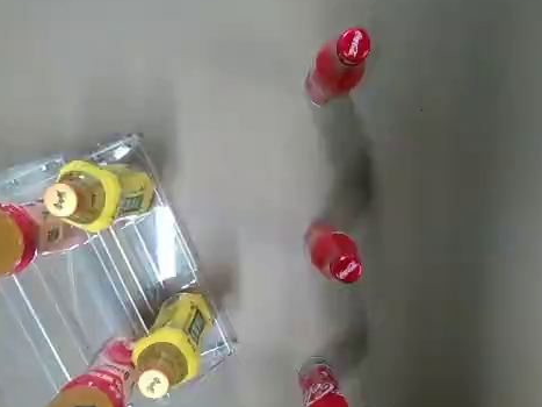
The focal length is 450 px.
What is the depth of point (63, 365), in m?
0.644
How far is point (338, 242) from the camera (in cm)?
47.0
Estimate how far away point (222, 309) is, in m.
0.627
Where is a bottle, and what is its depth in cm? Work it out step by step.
Location: (337, 73)
Endpoints: (317, 55), (362, 77)
Apparent span = sqrt((362 - 317)^2 + (77 - 55)^2) = 50 px
Actual span ≈ 4.9 cm
Depth = focal length * actual span / apparent span = 450 * 4.9 / 50 = 44.1 cm
